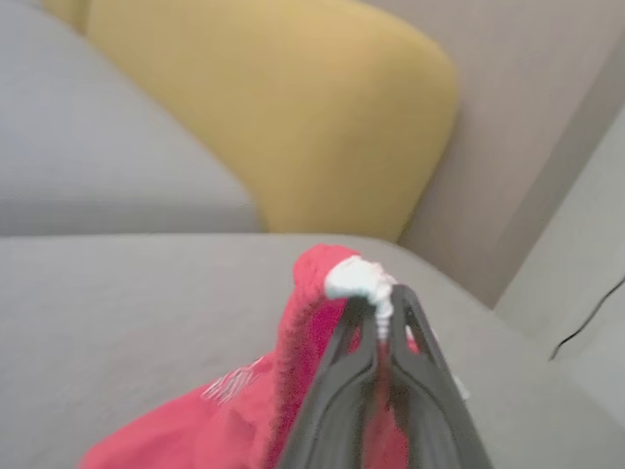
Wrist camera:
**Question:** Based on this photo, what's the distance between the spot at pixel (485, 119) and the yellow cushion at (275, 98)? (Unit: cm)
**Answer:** ~40.6 cm.

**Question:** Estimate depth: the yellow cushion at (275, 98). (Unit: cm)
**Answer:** ~78.0 cm.

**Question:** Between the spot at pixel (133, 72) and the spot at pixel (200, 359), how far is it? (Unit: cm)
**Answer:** ~106.1 cm.

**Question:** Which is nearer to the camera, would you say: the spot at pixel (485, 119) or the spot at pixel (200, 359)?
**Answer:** The spot at pixel (200, 359).

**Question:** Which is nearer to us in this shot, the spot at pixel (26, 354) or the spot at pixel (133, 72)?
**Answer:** The spot at pixel (26, 354).

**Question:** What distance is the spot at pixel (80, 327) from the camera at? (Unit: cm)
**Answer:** ~29.4 cm.

